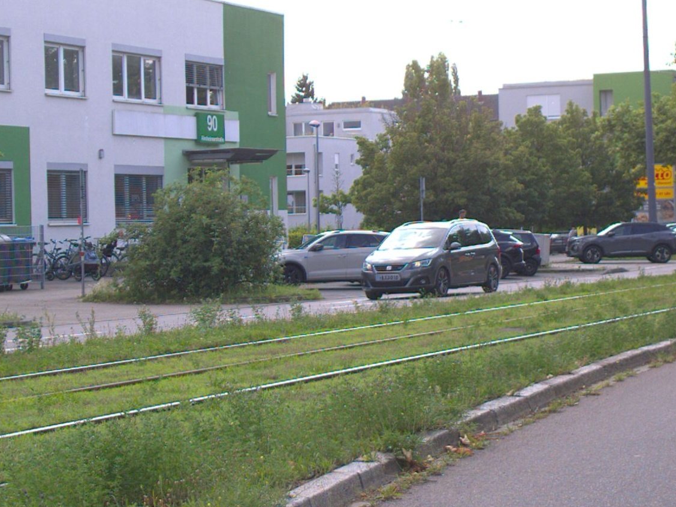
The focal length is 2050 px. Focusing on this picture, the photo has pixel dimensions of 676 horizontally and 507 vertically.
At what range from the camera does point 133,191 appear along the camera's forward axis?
210ft

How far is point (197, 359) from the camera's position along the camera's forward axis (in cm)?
2305

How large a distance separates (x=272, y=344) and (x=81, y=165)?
37.3m

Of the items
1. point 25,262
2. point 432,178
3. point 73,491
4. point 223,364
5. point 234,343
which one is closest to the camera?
point 73,491

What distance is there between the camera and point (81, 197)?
61.5 metres

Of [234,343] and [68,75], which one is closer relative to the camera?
[234,343]

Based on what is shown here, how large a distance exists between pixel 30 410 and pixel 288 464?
6.44 m

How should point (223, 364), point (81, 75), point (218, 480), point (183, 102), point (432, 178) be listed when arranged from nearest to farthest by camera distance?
point (218, 480)
point (223, 364)
point (81, 75)
point (183, 102)
point (432, 178)

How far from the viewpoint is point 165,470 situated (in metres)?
9.89

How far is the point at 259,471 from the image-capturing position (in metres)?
10.5

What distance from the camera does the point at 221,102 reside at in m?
70.1

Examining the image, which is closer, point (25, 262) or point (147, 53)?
point (25, 262)

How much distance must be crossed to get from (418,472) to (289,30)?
64.2m

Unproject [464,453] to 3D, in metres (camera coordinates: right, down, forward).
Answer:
(0.77, 1.22, 12.64)

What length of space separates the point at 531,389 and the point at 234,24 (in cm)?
5574

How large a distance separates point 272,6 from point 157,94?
9230 millimetres

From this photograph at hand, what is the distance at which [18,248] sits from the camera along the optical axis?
49.9 meters

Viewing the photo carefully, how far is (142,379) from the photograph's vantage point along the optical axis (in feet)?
65.8

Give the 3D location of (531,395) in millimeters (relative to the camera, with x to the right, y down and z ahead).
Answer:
(1445, 1062, 15495)

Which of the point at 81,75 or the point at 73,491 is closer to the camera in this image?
the point at 73,491

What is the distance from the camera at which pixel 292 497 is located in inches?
374

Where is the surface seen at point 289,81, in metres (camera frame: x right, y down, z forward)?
(-1.79, -6.29, 75.45)

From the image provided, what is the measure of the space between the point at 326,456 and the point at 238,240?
34.9 meters
